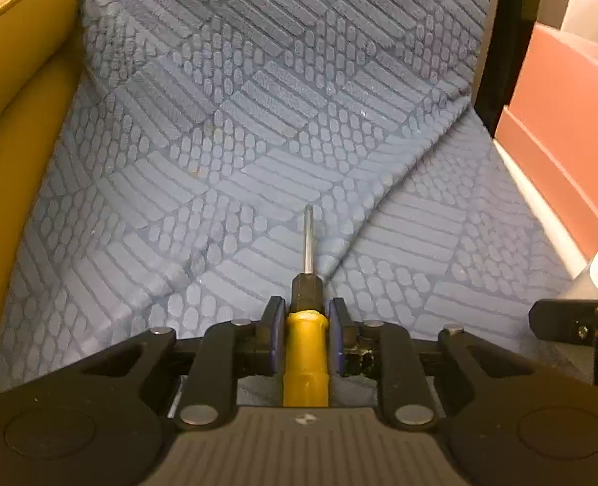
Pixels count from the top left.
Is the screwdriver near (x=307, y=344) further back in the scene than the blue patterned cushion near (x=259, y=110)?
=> nope
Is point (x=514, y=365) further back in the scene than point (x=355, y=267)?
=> nope
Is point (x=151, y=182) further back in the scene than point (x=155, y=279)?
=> yep
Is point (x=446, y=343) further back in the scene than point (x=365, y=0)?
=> nope
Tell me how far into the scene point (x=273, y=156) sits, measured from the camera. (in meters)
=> 0.276 metres
